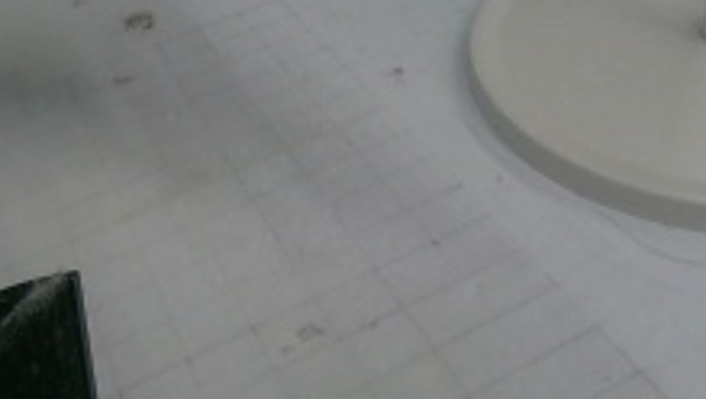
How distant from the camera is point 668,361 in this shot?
0.205m

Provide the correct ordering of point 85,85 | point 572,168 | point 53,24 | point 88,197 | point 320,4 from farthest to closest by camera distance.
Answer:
point 53,24, point 320,4, point 85,85, point 88,197, point 572,168

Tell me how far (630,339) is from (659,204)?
5.4cm

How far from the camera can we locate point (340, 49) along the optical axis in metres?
0.347

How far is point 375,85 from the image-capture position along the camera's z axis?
1.057 ft

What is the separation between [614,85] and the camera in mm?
285

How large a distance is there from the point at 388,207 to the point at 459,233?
30 millimetres

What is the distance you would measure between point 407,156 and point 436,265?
59 millimetres

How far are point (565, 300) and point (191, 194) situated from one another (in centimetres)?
15.1

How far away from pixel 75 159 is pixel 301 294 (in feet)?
0.448

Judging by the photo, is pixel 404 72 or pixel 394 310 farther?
pixel 404 72

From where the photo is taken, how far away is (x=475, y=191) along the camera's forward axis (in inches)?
10.48

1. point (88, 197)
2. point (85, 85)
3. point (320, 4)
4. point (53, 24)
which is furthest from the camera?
point (53, 24)

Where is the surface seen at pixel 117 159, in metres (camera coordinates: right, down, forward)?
(-0.103, -0.017, 0.308)

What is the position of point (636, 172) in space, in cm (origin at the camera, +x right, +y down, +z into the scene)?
(9.9, -0.9, 24.8)

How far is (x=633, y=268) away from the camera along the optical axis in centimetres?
23.1

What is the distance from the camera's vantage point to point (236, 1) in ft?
1.294

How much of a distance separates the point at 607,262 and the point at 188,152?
0.177m

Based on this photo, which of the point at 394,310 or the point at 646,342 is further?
the point at 394,310

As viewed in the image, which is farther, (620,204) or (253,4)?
(253,4)

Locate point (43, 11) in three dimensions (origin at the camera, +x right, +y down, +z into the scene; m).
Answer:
(-0.180, -0.109, 0.416)

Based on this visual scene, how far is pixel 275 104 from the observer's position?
1.054 feet

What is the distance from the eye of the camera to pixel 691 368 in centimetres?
20.2
